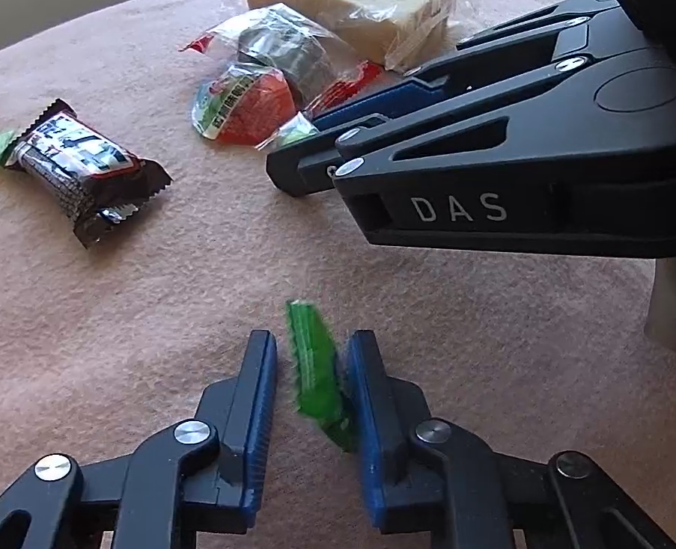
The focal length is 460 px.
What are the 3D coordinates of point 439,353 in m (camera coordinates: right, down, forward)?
(0.030, 0.023, 0.132)

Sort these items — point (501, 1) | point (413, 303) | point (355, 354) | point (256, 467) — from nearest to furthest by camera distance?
1. point (256, 467)
2. point (355, 354)
3. point (413, 303)
4. point (501, 1)

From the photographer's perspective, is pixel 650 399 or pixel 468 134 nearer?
pixel 468 134

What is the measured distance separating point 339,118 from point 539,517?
13.9 centimetres

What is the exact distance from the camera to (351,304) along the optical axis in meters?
0.140

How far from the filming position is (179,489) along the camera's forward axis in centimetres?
6.7

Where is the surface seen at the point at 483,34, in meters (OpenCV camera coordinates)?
(0.051, -0.080, 0.136)

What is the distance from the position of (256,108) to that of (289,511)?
0.143m

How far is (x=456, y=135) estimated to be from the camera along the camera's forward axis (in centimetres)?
8.3

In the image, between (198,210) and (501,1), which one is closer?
(198,210)

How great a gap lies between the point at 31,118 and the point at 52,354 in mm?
133

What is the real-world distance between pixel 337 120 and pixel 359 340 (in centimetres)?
8.4

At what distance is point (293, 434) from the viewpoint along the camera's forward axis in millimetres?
116

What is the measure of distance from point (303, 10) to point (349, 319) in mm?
167

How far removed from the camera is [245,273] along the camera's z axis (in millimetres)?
144

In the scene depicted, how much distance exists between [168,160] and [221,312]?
0.242ft

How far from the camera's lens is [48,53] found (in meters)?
0.215

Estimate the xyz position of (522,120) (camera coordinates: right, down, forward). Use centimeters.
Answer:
(3.2, -2.6, 7.2)

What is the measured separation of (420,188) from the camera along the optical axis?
83mm

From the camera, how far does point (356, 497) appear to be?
0.108 metres

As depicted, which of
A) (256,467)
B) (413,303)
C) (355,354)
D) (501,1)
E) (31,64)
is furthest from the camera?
(501,1)

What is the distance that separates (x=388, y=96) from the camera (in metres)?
0.145
